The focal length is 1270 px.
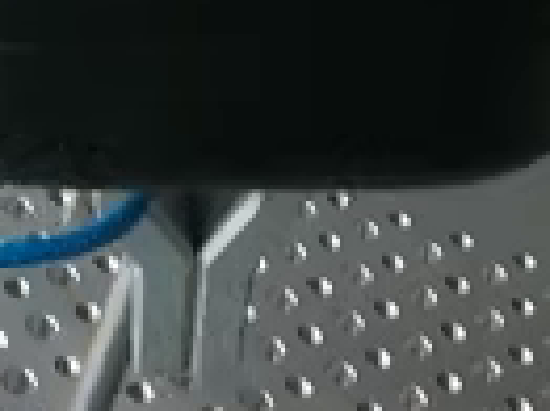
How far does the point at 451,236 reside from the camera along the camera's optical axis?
409 millimetres

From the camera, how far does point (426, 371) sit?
362 mm

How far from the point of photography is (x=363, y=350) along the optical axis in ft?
1.182

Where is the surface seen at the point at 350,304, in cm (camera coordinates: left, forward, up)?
(-2.1, 37.2, -2.8)

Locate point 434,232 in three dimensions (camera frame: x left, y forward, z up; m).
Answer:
(-0.049, 0.405, -0.009)

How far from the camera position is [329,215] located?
0.397 meters

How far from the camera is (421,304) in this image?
0.386m

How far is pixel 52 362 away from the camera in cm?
32.3

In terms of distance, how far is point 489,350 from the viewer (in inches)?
14.79

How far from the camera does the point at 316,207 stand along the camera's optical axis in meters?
0.397

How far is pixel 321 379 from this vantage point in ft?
1.141
